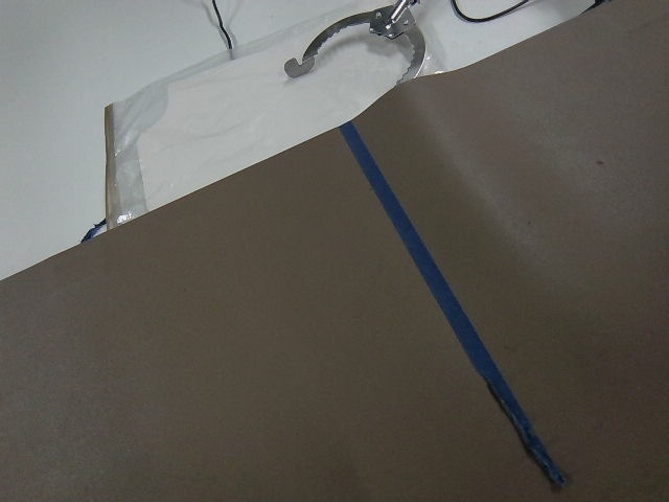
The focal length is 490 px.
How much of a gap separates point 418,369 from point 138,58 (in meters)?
0.570

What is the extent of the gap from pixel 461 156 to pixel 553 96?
76 millimetres

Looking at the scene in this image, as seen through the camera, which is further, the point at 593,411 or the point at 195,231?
the point at 195,231

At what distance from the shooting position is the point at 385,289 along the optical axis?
28.2 cm

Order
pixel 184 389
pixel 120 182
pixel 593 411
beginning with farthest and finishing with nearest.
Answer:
pixel 120 182 → pixel 184 389 → pixel 593 411

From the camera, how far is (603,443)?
0.724 feet

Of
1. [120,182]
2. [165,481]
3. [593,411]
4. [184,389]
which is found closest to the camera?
[593,411]

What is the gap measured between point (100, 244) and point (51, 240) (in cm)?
20.2

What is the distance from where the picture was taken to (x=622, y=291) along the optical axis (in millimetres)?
251

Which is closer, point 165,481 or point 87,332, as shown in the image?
point 165,481

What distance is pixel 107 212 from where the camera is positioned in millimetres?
494

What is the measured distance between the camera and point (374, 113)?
1.133ft

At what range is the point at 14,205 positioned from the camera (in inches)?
21.45

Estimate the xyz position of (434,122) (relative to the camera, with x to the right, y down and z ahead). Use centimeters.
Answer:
(6.7, -8.9, 33.0)

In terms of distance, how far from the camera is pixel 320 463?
24.5cm

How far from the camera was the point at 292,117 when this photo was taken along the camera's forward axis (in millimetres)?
511

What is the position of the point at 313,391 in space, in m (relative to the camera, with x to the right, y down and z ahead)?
(-0.012, 0.075, 0.264)

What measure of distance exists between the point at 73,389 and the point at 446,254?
24.1cm

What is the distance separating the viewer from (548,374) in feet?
0.787

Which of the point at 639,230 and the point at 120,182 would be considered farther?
the point at 120,182

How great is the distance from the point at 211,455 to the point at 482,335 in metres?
0.158

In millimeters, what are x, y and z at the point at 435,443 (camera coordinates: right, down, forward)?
(49, 93, 237)

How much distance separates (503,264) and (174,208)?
0.227 metres
